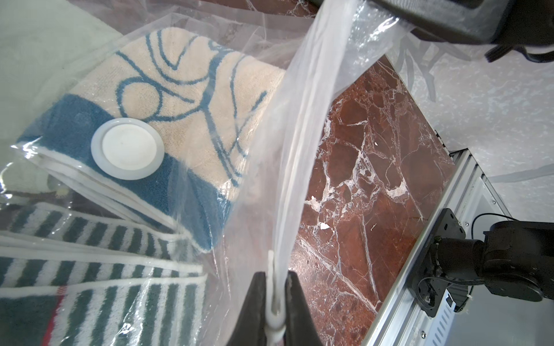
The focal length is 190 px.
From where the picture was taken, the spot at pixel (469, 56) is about 429 mm away.
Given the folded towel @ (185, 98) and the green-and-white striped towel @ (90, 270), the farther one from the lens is the folded towel.
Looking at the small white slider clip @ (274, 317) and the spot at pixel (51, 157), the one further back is the spot at pixel (51, 157).
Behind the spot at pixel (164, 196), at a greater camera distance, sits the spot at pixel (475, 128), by 284 mm.
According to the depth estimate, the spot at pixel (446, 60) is 458 mm from the camera.
